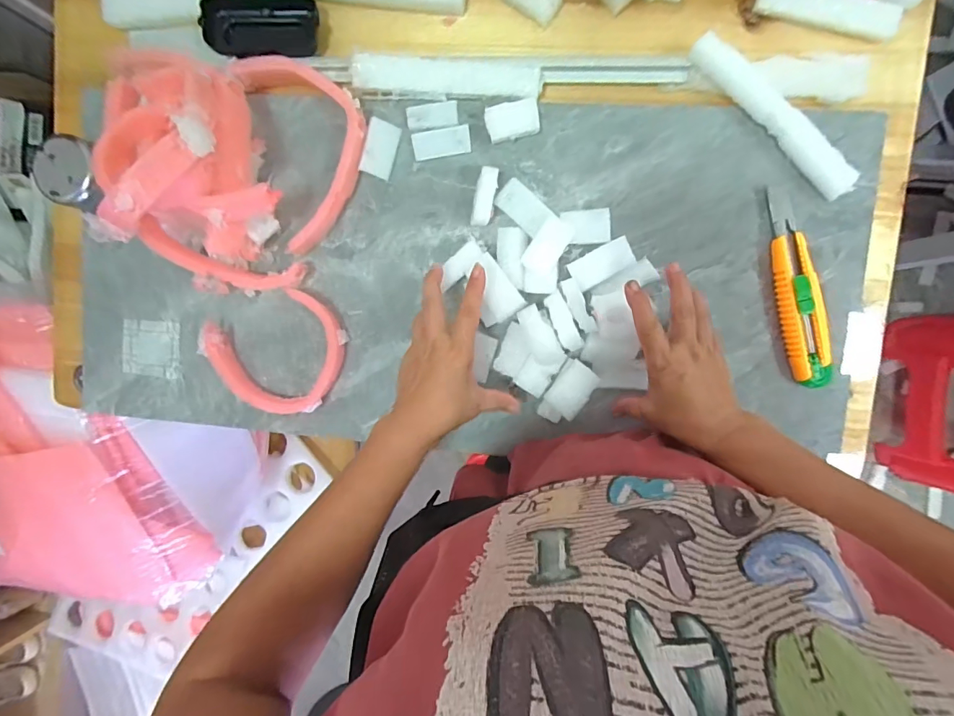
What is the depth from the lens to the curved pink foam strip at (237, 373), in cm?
46.7
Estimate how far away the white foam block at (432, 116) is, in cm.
44.7
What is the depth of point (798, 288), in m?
0.409
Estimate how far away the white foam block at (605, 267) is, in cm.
42.8
